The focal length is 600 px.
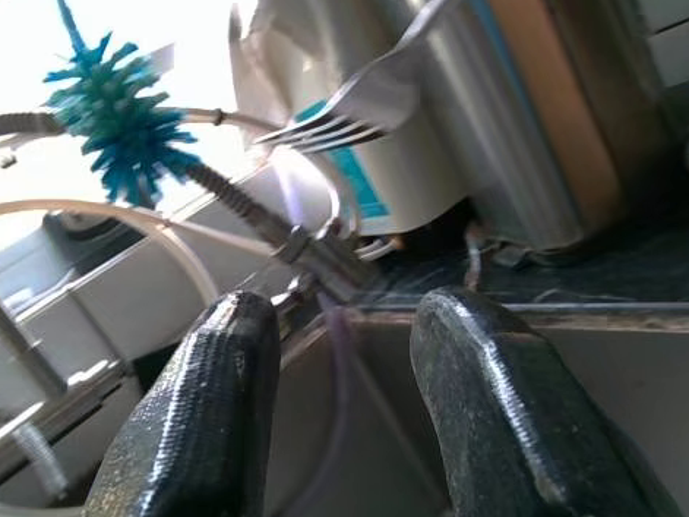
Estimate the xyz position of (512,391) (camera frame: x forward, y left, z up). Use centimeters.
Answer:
(6.8, -1.9, -1.5)

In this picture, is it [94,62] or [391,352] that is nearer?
[94,62]

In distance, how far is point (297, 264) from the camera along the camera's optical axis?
333mm

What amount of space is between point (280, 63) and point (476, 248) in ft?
0.65

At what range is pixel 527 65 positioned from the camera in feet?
1.06

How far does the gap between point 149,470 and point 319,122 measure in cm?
30.0

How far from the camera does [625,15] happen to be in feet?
1.10

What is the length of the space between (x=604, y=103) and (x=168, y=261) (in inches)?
13.18

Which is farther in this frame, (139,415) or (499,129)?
(499,129)

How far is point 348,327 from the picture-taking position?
18.73 inches

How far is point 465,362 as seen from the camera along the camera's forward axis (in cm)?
8.0

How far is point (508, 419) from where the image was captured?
0.07m

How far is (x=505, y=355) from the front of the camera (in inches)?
2.87

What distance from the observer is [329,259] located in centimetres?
34.0

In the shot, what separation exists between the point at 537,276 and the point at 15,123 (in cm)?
31.9

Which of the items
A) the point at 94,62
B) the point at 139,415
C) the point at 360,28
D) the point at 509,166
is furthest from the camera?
the point at 360,28

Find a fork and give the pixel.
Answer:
(382, 68)

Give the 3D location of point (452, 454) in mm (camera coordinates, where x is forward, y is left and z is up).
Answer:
(86, -16, -29)
